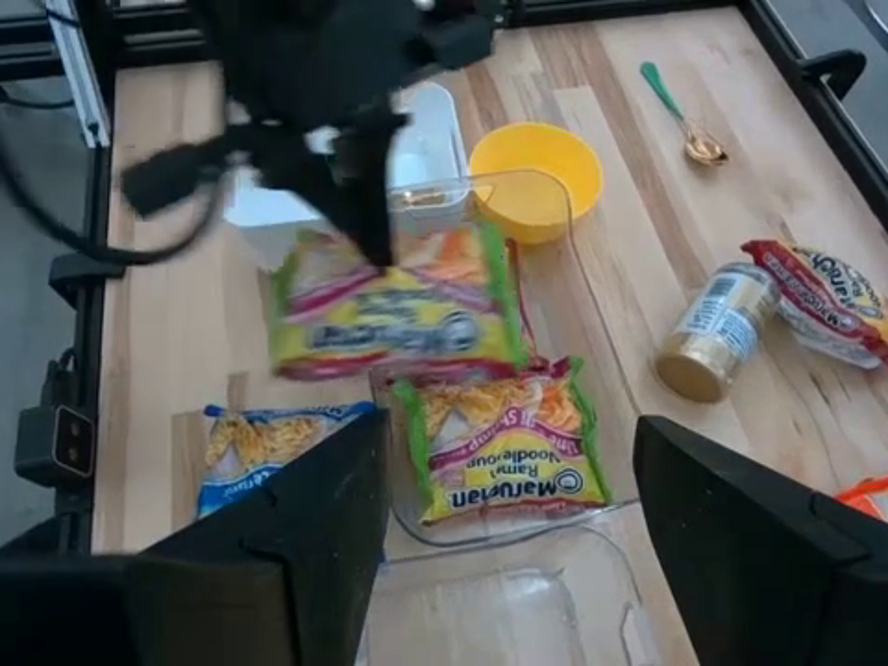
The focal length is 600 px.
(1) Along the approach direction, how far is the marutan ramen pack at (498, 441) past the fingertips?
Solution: About 0.261 metres along the axis.
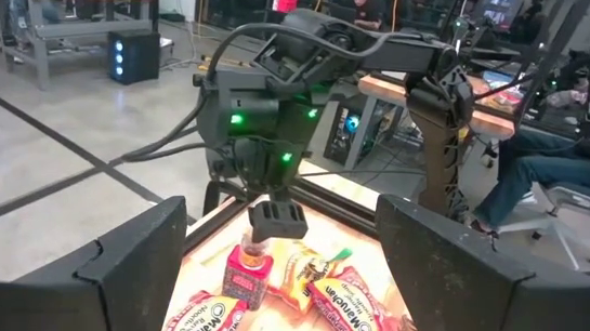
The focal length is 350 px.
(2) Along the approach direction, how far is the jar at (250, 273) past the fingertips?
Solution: About 0.329 metres along the axis.
